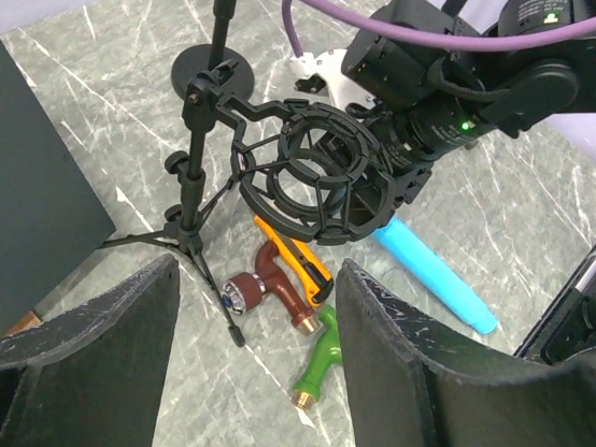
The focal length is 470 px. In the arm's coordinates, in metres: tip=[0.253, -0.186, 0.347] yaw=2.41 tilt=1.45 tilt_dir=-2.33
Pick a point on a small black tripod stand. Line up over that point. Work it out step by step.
Small black tripod stand: pixel (184, 216)
Going straight down, the gripper lands at: (194, 415)
Error right in the image ≈ -0.031 m
Error up in the image ≈ 0.151 m
Image right, in the arm's axes = (cos(yaw), sin(yaw)) = (cos(2.41), sin(2.41)) = (-0.744, 0.668)
Image up, in the arm's axes = (-sin(yaw), cos(yaw)) = (-0.668, -0.744)
Move = error right · image right + error up · image up = -0.031 · (-0.744, 0.668) + 0.151 · (-0.668, -0.744) = (-0.078, -0.133) m
Target = tip + move = (0.253, -0.186) + (-0.078, -0.133) = (0.175, -0.319) m
Length of the move = √((-0.078)² + (-0.133)²) = 0.154 m
Lined up to begin with (within 0.02 m)? 0.154 ≥ 0.02, so no
